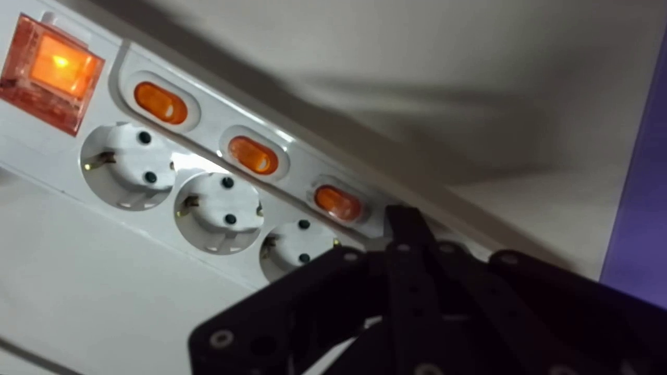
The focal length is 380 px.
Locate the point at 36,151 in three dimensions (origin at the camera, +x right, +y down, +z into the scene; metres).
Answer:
(-0.126, -0.016, 0.162)

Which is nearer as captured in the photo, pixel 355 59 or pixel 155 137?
pixel 155 137

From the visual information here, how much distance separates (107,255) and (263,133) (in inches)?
5.18

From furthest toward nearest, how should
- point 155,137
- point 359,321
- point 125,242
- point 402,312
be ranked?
1. point 125,242
2. point 155,137
3. point 359,321
4. point 402,312

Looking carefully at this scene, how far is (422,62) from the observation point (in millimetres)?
185

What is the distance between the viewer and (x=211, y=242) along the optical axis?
0.18m

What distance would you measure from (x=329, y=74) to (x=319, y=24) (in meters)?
0.02

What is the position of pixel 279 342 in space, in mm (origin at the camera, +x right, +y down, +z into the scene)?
(-13, 35, 87)

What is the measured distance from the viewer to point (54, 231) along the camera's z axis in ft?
0.70

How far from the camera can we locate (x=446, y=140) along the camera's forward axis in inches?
7.81

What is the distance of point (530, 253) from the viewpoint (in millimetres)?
221

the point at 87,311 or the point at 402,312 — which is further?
the point at 87,311

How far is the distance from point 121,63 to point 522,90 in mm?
182

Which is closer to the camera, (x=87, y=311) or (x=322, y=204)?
(x=322, y=204)

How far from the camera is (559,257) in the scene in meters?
0.22

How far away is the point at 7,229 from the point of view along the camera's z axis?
21.2cm

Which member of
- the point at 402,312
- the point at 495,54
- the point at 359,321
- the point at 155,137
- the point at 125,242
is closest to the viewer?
the point at 402,312

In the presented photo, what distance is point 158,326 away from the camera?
237 millimetres

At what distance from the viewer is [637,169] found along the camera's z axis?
203 mm

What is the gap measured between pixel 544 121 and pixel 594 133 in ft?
0.09

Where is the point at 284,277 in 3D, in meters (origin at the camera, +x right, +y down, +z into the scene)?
(-0.015, 0.025, 0.109)

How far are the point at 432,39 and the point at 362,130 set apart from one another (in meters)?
0.05

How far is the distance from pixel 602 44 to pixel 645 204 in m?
0.09
